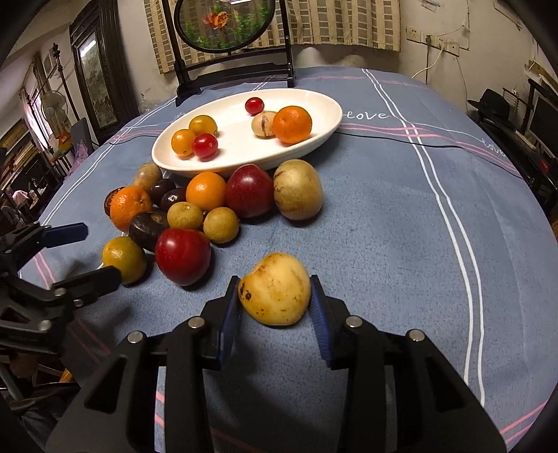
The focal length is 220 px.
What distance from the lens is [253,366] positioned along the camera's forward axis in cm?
9.9

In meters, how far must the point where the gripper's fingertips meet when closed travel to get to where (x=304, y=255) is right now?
0.029

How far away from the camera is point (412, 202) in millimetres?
162

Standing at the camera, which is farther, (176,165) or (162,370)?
(176,165)

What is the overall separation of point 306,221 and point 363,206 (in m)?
0.050

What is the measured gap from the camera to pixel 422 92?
14.23 inches

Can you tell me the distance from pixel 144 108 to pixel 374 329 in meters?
1.857

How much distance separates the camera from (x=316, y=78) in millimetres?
469

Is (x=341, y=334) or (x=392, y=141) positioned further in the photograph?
(x=392, y=141)

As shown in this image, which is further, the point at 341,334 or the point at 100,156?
the point at 100,156

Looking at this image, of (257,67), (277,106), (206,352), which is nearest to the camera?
(206,352)

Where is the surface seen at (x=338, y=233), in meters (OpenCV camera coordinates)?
(0.046, 0.005, 0.153)

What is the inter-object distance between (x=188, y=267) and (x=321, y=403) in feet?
0.355

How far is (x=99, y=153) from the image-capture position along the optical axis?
373mm

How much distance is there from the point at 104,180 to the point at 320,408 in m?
0.426

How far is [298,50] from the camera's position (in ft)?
2.844

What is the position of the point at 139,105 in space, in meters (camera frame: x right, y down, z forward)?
(-1.090, -0.973, 1.249)

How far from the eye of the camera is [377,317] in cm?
10.7

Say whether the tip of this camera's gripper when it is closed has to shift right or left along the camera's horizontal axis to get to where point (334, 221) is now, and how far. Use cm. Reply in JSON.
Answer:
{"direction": "right", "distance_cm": 4.4}

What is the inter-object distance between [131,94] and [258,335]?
1867mm

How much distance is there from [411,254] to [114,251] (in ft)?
0.710

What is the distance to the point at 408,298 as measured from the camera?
0.110 meters

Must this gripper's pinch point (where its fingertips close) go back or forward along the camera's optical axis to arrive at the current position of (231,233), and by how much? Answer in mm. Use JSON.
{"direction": "forward", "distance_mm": 22}

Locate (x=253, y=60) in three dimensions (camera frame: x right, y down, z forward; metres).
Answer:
(-0.133, -0.969, 0.964)

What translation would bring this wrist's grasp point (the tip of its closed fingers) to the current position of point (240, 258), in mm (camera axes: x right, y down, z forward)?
(-26, -15, 21)

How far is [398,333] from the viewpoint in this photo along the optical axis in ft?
0.319

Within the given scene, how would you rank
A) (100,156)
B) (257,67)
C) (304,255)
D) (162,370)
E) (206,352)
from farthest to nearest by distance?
1. (257,67)
2. (100,156)
3. (304,255)
4. (162,370)
5. (206,352)
